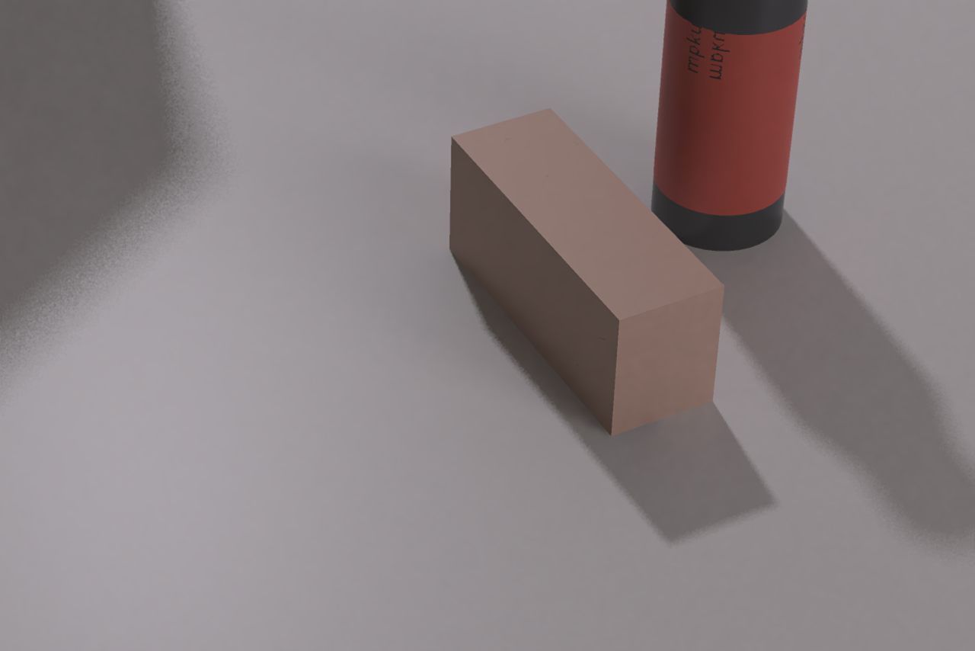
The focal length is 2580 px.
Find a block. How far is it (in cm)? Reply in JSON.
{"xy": [585, 270], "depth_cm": 78.1}
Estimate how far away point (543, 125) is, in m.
0.84
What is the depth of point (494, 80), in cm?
94.4
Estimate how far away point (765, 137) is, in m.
0.84
